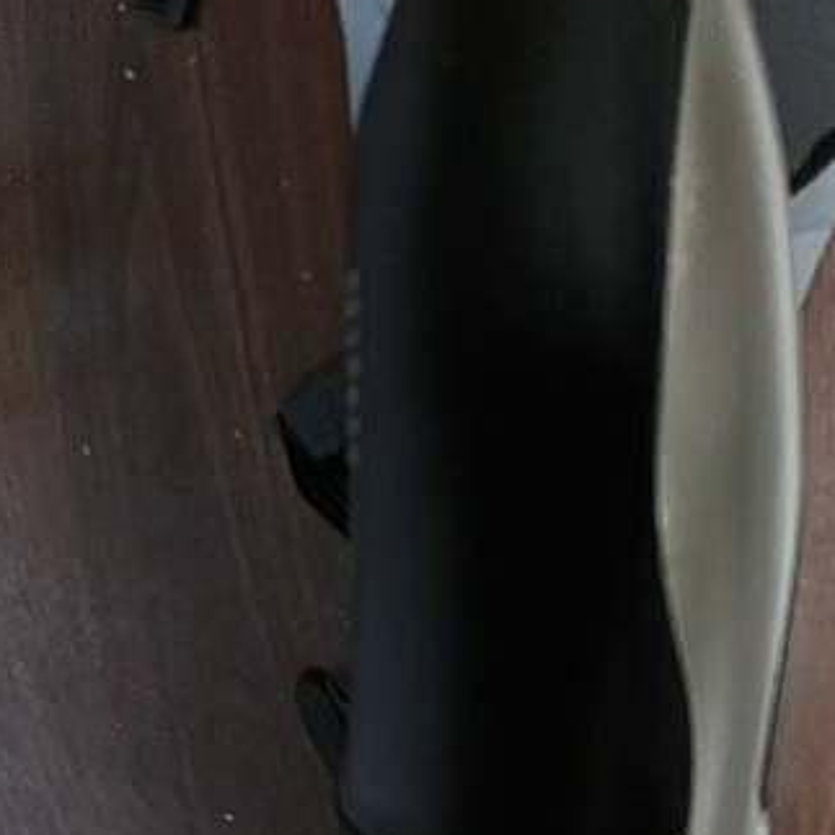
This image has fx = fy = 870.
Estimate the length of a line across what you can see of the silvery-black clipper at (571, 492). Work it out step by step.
Physical size: about 3.3 cm
Edges: (352, 486), (797, 499)
Size in the image = sqrt((797 - 352)^2 + (499 - 486)^2) = 445 px
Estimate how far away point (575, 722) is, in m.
0.057
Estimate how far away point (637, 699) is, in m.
0.057
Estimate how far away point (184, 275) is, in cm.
24.3
